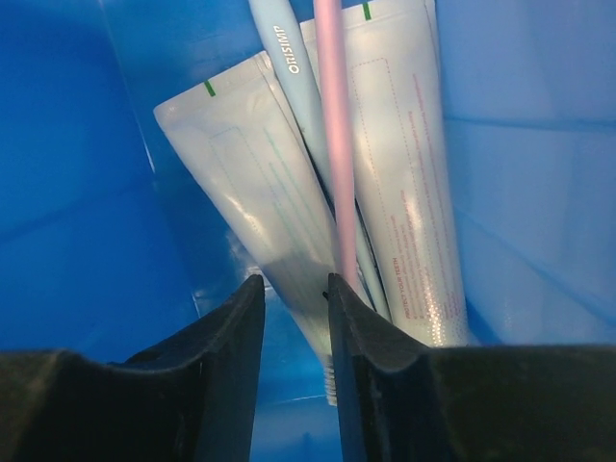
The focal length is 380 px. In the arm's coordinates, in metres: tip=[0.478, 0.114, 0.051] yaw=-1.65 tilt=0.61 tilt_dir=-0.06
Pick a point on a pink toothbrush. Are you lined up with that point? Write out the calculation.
Pink toothbrush: at (332, 126)
Where the gripper would land if it went straight down: (296, 281)
Offset right in the image ≈ 0.013 m
Offset up in the image ≈ 0.059 m
Image right, in the arm's axes = (cos(yaw), sin(yaw)) = (cos(-1.65), sin(-1.65)) = (-0.079, -0.997)
Image up, in the arm's axes = (-sin(yaw), cos(yaw)) = (0.997, -0.079)
Move = offset right × image right + offset up × image up = 0.013 × (-0.079, -0.997) + 0.059 × (0.997, -0.079) = (0.058, -0.018) m
Target = tip + move = (0.478, 0.114) + (0.058, -0.018) = (0.536, 0.096) m
Length of the move = √(0.058² + (-0.018)²) = 0.061 m
Lined up (within 0.02 m)? 0.061 ≥ 0.02, so no
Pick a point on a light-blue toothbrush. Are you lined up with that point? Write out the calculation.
Light-blue toothbrush: at (290, 67)
Where the gripper would land if it went straight down: (296, 281)
Offset right in the image ≈ 0.000 m
Offset up in the image ≈ 0.079 m
Image right, in the arm's axes = (cos(yaw), sin(yaw)) = (cos(-1.65), sin(-1.65)) = (-0.079, -0.997)
Image up, in the arm's axes = (-sin(yaw), cos(yaw)) = (0.997, -0.079)
Move = offset right × image right + offset up × image up = 0.000 × (-0.079, -0.997) + 0.079 × (0.997, -0.079) = (0.079, -0.006) m
Target = tip + move = (0.478, 0.114) + (0.079, -0.006) = (0.557, 0.108) m
Length of the move = √(0.079² + (-0.006)²) = 0.079 m
Lined up (within 0.02 m)? 0.079 ≥ 0.02, so no
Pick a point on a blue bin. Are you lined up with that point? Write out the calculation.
Blue bin: at (67, 192)
Where the gripper would land if it went straight down: (296, 281)
Offset right in the image ≈ -0.067 m
Offset up in the image ≈ 0.041 m
Image right, in the arm's axes = (cos(yaw), sin(yaw)) = (cos(-1.65), sin(-1.65)) = (-0.079, -0.997)
Image up, in the arm's axes = (-sin(yaw), cos(yaw)) = (0.997, -0.079)
Move = offset right × image right + offset up × image up = -0.067 × (-0.079, -0.997) + 0.041 × (0.997, -0.079) = (0.046, 0.064) m
Target = tip + move = (0.478, 0.114) + (0.046, 0.064) = (0.524, 0.178) m
Length of the move = √(0.046² + 0.064²) = 0.079 m
Lined up (within 0.02 m)? 0.079 ≥ 0.02, so no
